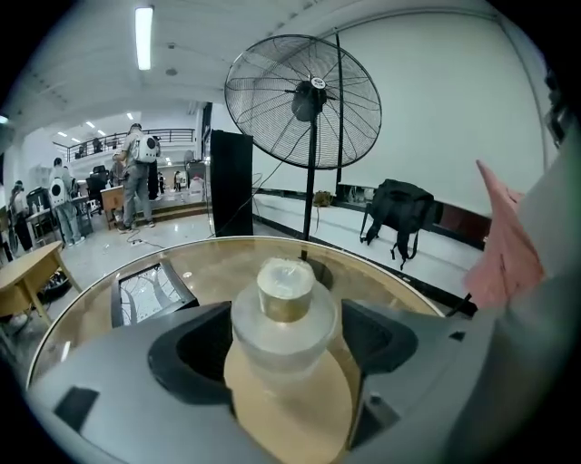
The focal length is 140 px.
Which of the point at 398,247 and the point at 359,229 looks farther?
the point at 359,229

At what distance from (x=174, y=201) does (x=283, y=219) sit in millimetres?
2808

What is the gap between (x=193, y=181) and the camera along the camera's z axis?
2706 millimetres

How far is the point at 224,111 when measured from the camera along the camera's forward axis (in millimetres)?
2509

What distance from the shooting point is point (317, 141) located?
62.7 cm

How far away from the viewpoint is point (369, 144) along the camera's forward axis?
54.9cm

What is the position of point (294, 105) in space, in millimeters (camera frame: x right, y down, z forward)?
(17, -609, 515)

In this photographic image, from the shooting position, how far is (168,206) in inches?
91.08

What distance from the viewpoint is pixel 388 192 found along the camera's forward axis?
0.821 metres

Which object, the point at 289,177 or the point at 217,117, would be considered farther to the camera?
the point at 217,117

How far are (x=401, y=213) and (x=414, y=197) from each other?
139mm

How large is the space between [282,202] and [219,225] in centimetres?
80.0

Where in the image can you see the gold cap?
[283, 312]

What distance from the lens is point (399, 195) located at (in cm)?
75.2

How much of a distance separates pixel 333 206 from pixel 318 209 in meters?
0.257

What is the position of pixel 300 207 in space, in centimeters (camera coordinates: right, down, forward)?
(10.7, -26.5, 145.9)

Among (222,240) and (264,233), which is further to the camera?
(264,233)

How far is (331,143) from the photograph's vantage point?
0.606 m
